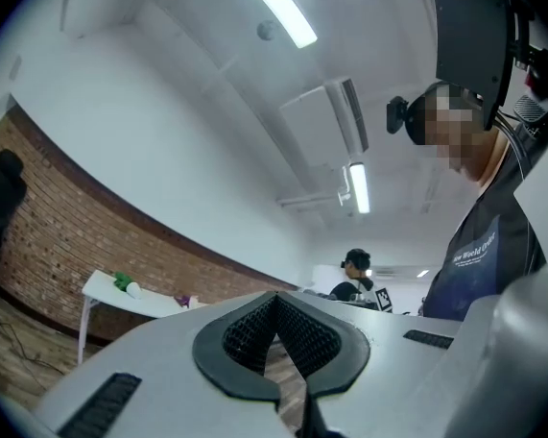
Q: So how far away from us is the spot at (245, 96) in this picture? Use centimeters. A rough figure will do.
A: Close to 167 centimeters.
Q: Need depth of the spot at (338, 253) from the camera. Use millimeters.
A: I'd say 3536 millimeters.
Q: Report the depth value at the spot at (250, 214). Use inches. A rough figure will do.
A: Roughly 90 inches from the viewpoint.
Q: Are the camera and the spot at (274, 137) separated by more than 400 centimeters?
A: No
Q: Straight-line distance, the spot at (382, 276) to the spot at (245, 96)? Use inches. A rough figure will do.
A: About 182 inches, straight-line.
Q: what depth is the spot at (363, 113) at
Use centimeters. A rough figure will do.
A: Its depth is about 166 centimeters.
